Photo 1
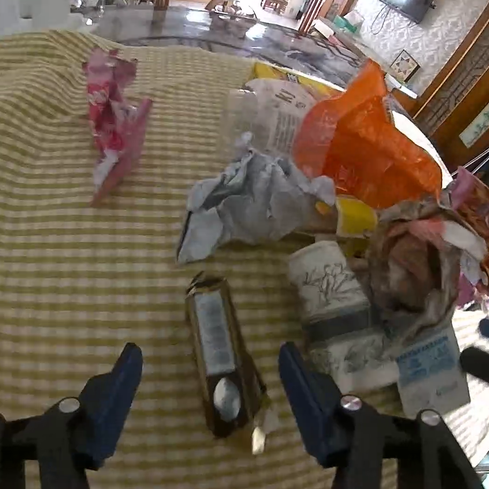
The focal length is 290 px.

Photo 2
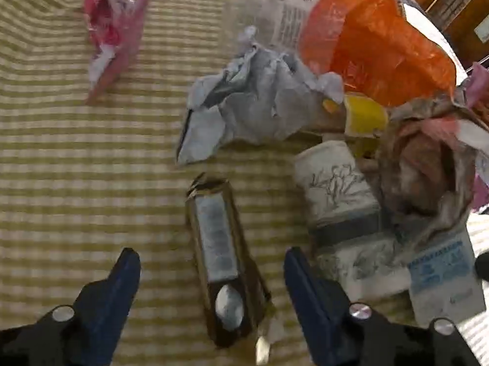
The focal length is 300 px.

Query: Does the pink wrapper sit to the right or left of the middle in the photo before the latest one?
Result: Left
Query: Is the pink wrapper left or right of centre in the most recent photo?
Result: Left
